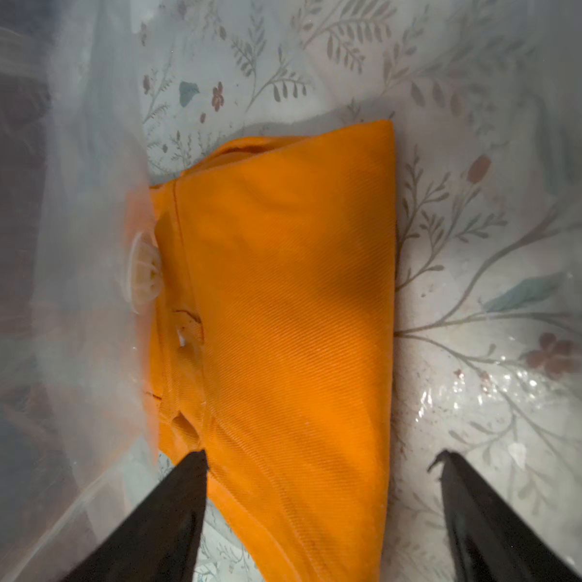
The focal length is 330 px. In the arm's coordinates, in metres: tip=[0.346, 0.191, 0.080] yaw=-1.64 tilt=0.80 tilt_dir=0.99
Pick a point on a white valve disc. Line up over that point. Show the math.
White valve disc: pixel (145, 274)
Spot straight below the gripper: (430, 395)
Gap right in the image ≈ -0.177 m
Gap up in the image ≈ 0.043 m
Image right, in the arm's axes = (cos(yaw), sin(yaw)) = (cos(-1.64), sin(-1.64)) = (-0.069, -0.998)
Image up, in the arm's axes = (-sin(yaw), cos(yaw)) = (0.998, -0.069)
Move = gap right × image right + gap up × image up = -0.177 × (-0.069, -0.998) + 0.043 × (0.998, -0.069) = (0.055, 0.174) m
Target = tip + move = (0.346, 0.191) + (0.055, 0.174) = (0.401, 0.365) m
Length of the move = √(0.055² + 0.174²) = 0.182 m
Already lined up (within 0.02 m)? 0.182 ≥ 0.02, so no
